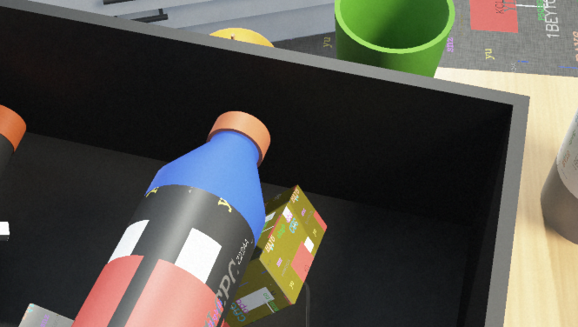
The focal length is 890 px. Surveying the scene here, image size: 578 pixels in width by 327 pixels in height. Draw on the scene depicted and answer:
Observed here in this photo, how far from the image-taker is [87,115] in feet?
1.77

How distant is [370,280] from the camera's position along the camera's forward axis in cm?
51.6

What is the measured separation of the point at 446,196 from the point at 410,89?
0.09m

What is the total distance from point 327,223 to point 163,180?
0.523 ft

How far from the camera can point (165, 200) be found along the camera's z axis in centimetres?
38.8

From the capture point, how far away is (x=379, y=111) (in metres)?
0.47

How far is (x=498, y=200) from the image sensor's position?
41.9cm

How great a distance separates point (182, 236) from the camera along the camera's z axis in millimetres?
373

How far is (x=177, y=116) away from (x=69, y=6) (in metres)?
0.98

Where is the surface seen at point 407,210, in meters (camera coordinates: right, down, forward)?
(0.071, 0.029, 0.540)

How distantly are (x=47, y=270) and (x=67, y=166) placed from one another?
0.07 m

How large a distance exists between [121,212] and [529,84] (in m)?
0.28

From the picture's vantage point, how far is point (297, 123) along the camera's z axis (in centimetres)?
49.5

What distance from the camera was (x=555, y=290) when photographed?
517 millimetres

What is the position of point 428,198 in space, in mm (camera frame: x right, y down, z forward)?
(82, 21, 524)

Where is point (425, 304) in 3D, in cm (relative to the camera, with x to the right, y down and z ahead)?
(7.7, 8.0, 50.7)

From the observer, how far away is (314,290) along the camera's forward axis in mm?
511
